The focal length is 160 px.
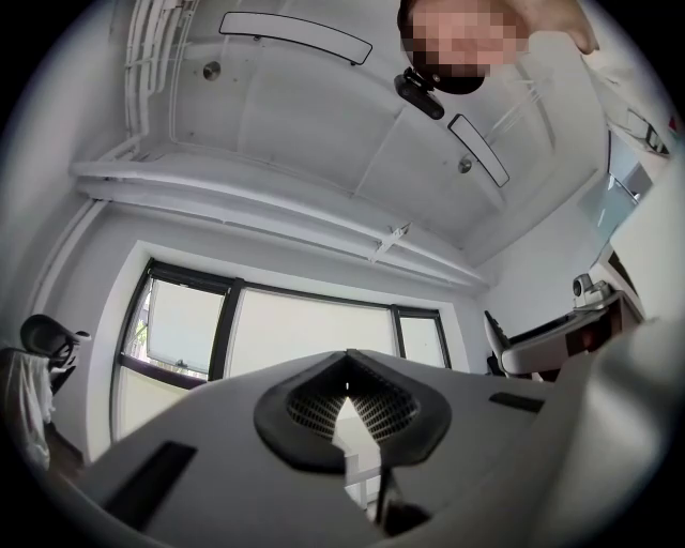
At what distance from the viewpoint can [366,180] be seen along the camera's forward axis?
2015 millimetres

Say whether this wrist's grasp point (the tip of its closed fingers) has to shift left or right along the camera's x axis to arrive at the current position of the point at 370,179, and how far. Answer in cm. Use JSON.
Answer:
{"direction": "right", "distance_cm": 35.9}

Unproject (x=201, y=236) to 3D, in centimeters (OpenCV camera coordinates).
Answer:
(-113.7, -30.3, 103.3)

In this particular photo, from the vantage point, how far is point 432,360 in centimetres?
181.0

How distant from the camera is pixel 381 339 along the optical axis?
1.674 meters

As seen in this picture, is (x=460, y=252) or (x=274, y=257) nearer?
(x=274, y=257)

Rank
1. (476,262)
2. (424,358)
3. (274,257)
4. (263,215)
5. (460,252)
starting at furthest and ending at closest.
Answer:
1. (460,252)
2. (476,262)
3. (424,358)
4. (274,257)
5. (263,215)

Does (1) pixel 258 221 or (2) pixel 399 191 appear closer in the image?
(1) pixel 258 221

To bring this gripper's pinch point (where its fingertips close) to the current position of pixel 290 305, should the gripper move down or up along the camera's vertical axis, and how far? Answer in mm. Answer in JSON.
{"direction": "down", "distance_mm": 244}

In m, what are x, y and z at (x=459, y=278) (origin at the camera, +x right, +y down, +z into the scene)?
(1.520, 0.067, 1.859)

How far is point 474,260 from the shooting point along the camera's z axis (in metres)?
2.705

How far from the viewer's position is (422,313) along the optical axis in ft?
6.657

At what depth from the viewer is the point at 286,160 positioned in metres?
1.721

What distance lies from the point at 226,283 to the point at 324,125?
194.2 cm

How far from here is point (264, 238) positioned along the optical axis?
1.225 metres

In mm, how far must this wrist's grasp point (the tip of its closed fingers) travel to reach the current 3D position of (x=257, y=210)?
1153

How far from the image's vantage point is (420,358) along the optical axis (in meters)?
1.733

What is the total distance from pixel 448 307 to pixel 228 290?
2.649m

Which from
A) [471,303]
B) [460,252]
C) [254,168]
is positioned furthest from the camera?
[460,252]

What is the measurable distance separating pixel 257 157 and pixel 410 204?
2273 mm

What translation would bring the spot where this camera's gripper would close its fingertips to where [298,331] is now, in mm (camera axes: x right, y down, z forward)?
(-414, 459, 1252)

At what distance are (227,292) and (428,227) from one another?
3109 millimetres

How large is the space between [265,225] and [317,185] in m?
1.122

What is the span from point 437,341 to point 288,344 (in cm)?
194.7

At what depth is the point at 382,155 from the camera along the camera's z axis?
1.739m

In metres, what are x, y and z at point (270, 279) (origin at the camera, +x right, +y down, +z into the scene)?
(-0.625, 0.053, 1.303)

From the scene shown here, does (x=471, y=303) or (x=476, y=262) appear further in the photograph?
(x=476, y=262)
